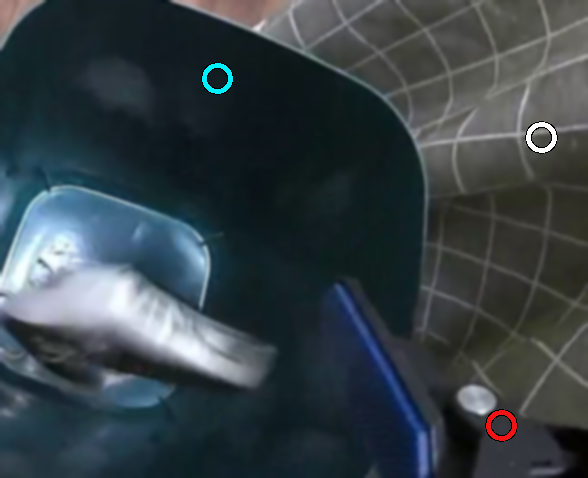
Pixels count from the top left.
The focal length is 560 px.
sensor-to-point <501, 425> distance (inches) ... 3.1
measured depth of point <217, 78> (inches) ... 11.6
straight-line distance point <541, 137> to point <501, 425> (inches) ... 7.8
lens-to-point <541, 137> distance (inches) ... 9.6
